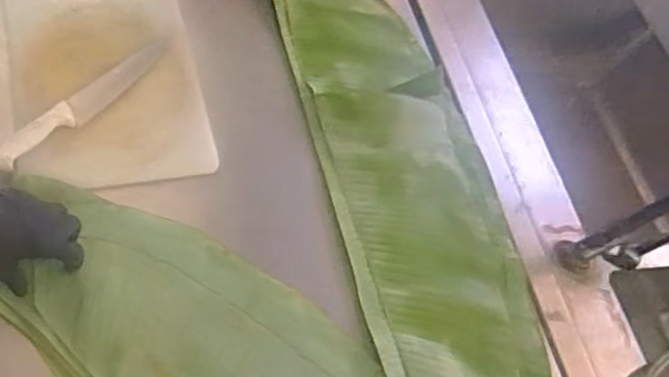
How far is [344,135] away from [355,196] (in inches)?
3.36

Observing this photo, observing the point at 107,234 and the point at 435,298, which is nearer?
the point at 107,234

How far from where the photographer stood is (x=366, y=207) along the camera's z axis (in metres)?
0.779

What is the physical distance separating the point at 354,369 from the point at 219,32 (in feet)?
1.577

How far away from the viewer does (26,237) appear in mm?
540

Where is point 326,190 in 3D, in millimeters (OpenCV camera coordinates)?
(-13, 3, 769)

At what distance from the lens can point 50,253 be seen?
55.7 centimetres

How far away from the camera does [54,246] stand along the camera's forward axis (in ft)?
1.826

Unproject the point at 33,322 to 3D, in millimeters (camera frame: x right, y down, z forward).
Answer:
(-310, 140, 572)

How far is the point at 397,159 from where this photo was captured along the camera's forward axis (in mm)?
823

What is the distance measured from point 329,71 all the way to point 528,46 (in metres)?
0.817

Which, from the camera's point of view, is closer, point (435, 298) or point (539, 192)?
point (435, 298)

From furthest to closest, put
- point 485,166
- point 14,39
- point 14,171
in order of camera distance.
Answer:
point 485,166, point 14,39, point 14,171

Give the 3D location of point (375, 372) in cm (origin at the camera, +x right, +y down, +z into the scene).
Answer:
(4.0, 20.1, 68.3)

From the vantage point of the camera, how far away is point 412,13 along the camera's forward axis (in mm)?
1049

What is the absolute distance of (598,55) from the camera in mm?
1451

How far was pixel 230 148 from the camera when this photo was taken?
2.465 ft

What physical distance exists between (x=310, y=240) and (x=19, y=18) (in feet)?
1.602

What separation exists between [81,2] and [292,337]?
0.541 meters

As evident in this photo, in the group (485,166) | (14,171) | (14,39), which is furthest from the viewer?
(485,166)

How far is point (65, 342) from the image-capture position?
22.42 inches

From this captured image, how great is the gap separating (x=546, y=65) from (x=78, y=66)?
113.4 cm

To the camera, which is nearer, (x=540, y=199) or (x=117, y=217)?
(x=117, y=217)
